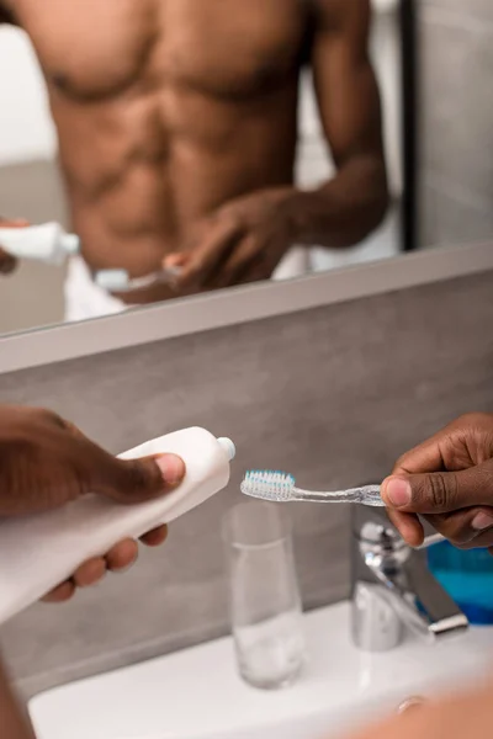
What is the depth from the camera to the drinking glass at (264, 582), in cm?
77.7
